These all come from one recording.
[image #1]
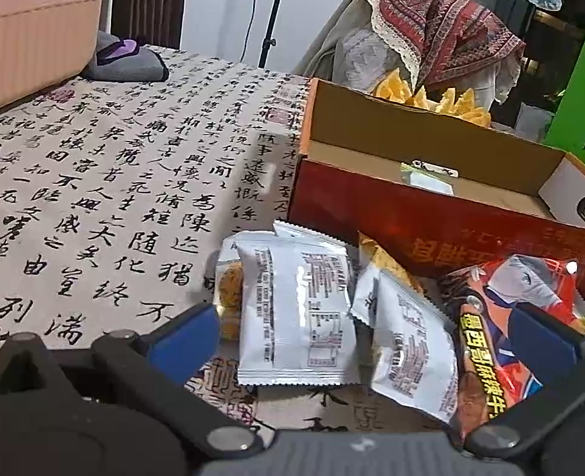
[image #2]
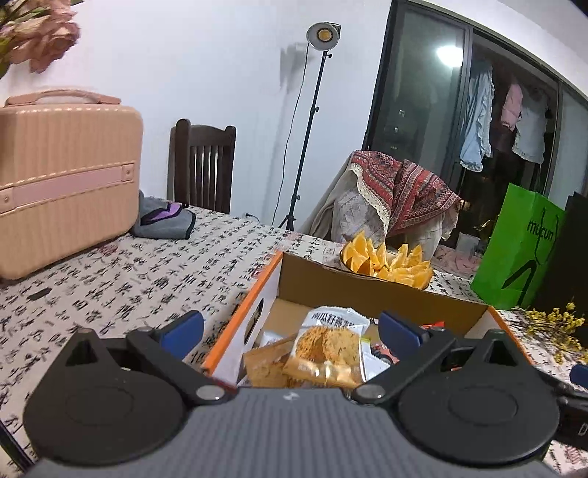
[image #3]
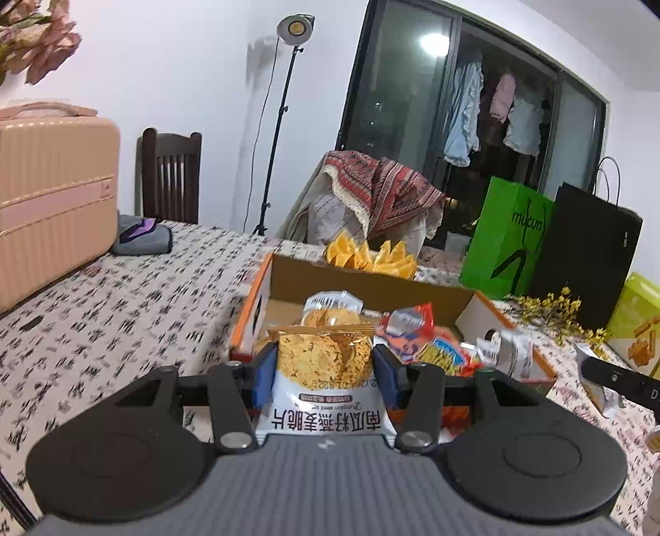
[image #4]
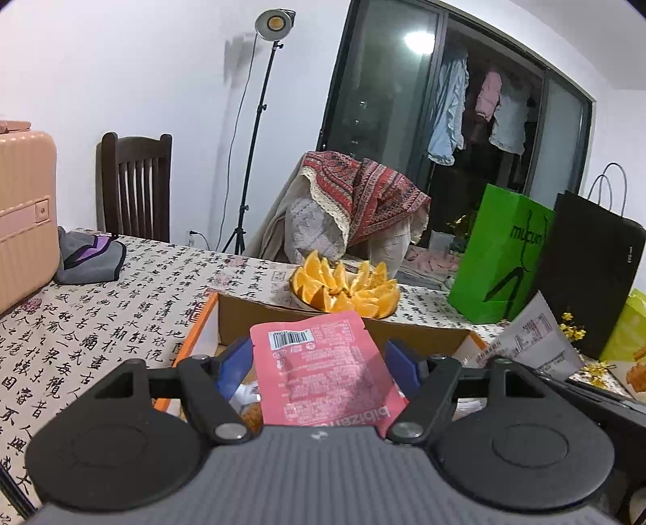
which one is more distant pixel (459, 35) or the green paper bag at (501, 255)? pixel (459, 35)
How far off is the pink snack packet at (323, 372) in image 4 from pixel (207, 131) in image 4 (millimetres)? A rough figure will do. 1591
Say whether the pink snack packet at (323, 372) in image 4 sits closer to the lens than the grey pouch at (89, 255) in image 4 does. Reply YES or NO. YES
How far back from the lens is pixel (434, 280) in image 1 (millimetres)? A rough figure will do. 321
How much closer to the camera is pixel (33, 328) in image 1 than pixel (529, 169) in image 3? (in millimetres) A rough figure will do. 2518
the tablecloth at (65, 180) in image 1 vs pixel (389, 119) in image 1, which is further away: pixel (389, 119) in image 1
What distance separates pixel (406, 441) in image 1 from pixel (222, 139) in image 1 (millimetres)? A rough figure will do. 427
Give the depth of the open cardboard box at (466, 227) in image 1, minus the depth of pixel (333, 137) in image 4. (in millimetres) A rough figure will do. -1540
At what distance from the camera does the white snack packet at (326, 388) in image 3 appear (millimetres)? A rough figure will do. 134
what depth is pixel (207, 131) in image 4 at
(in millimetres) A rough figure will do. 1396
